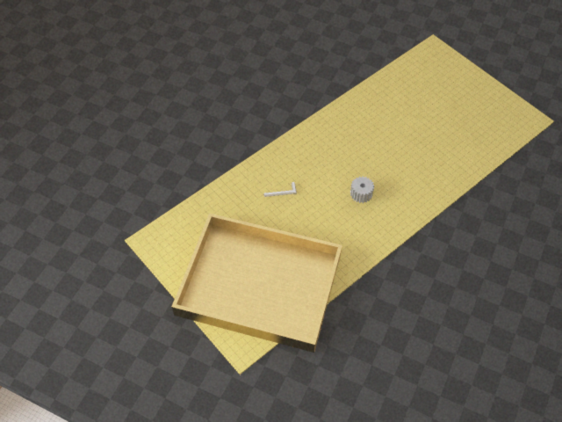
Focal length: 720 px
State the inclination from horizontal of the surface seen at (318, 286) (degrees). approximately 0 deg
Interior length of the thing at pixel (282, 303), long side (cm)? approximately 15.5cm
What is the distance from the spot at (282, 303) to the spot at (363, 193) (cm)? approximately 17.3cm
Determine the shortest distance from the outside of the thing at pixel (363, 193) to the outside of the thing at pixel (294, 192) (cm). approximately 6.7cm
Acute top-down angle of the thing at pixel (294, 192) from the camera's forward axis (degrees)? approximately 82 deg
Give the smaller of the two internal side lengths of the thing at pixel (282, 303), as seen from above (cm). approximately 12.0cm
